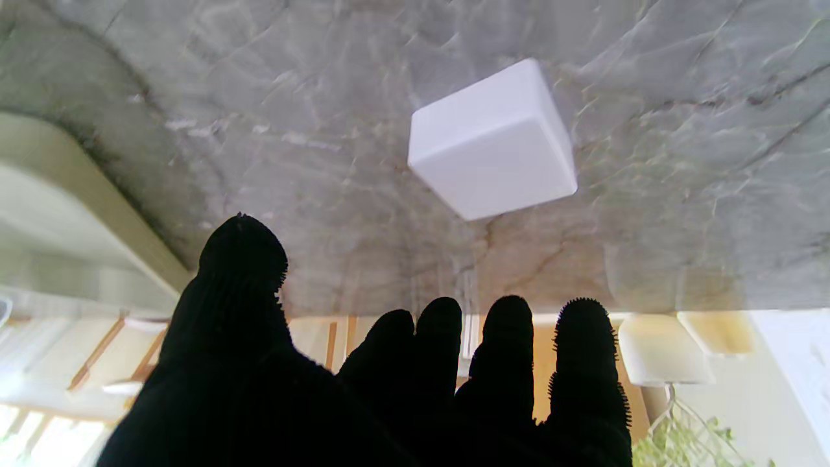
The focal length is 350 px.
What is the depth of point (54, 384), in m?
0.653
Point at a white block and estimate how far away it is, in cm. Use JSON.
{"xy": [493, 139], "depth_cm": 13.6}
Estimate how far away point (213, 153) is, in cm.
20.6
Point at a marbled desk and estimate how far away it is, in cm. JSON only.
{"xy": [681, 130], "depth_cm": 16.1}
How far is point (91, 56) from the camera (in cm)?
15.2
